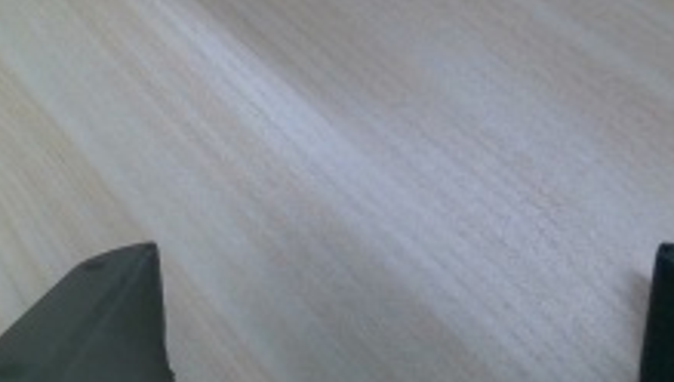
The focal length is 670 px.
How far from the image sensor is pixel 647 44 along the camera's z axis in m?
0.12

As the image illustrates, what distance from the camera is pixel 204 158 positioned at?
0.13 meters

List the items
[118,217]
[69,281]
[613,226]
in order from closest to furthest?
1. [69,281]
2. [613,226]
3. [118,217]

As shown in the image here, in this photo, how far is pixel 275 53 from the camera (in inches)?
5.43

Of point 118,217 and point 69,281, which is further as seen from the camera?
point 118,217

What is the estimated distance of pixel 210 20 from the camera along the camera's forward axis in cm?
14.4

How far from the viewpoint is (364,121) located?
0.13m

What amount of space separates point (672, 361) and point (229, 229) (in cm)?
7.9

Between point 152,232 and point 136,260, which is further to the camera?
point 152,232

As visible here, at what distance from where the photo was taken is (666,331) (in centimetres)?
8.1

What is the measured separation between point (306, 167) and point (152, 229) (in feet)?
0.11

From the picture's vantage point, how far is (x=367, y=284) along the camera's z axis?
0.12 meters

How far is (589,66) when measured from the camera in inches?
4.79

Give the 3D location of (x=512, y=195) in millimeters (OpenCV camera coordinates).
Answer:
(31, 1, 117)

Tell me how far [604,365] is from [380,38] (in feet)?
0.24

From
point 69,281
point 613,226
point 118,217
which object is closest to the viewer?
point 69,281

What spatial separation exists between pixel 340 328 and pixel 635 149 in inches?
2.34

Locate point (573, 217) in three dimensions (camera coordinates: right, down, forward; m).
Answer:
(0.040, 0.004, 0.113)

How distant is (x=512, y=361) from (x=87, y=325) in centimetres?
6.7

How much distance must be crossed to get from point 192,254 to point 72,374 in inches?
2.33

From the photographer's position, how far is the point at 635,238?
110 mm

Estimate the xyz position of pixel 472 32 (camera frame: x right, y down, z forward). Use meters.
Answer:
(0.026, -0.030, 0.129)
